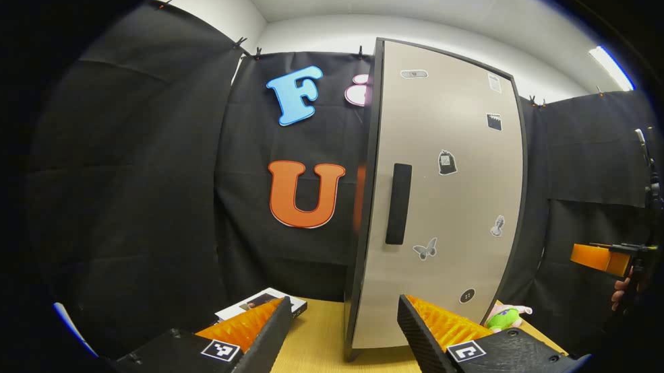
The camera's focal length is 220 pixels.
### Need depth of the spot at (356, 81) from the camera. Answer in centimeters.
About 89.6 centimeters.

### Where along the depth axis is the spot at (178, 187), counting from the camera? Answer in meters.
The camera is 0.670 meters from the spot at (178, 187).

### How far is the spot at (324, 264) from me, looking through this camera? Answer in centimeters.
It's 80.6 centimeters away.

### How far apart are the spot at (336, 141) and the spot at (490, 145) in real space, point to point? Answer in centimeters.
approx 61.4 centimeters

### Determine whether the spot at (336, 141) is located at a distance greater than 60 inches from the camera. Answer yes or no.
no

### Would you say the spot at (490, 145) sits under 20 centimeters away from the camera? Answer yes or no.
no

